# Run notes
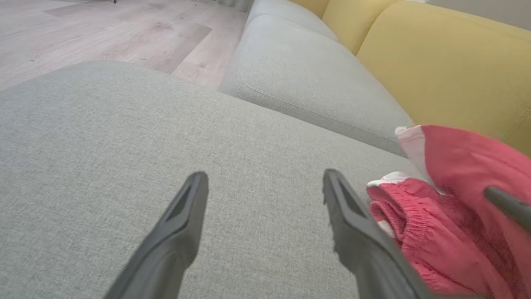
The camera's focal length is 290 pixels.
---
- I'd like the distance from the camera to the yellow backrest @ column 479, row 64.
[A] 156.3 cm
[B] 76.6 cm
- [B] 76.6 cm
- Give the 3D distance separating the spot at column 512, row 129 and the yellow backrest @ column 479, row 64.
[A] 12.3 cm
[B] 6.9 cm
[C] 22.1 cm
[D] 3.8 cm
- [C] 22.1 cm
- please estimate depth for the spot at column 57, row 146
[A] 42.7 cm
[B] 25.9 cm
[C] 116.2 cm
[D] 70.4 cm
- [B] 25.9 cm
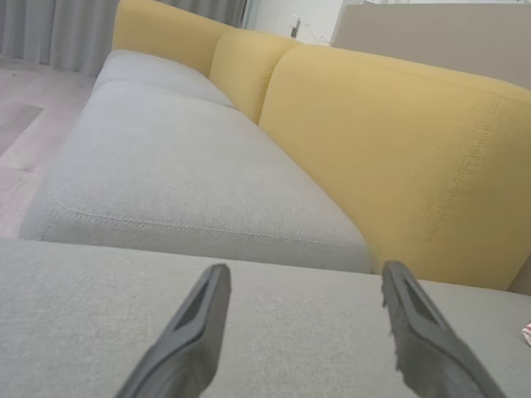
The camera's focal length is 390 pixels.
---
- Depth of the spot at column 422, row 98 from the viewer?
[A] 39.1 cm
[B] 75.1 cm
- [B] 75.1 cm
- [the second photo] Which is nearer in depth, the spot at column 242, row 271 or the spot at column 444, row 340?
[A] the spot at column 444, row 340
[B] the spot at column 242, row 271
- [A] the spot at column 444, row 340
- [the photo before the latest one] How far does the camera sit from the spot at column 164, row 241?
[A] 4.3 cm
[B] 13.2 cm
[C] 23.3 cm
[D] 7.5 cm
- [D] 7.5 cm
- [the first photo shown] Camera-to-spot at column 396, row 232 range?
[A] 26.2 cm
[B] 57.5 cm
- [A] 26.2 cm
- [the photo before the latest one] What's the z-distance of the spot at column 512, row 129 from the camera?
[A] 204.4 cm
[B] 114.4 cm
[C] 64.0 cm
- [C] 64.0 cm
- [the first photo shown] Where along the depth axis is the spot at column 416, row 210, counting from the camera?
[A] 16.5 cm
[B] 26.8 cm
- [B] 26.8 cm
